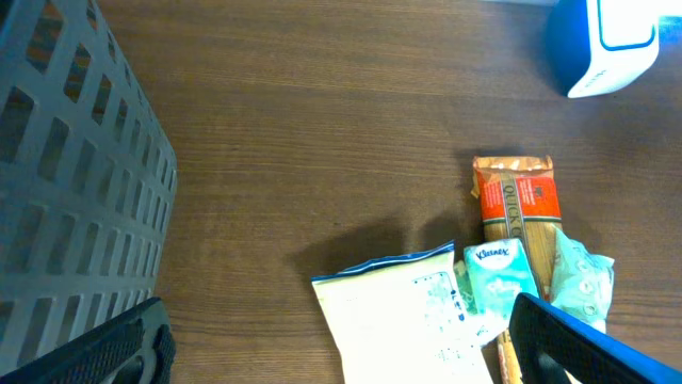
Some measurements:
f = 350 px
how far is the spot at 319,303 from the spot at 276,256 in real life 6.3 cm
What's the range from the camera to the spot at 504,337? 34.3 cm
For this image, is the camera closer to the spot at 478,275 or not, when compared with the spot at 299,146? Yes
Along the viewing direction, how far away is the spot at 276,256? 35.2 cm
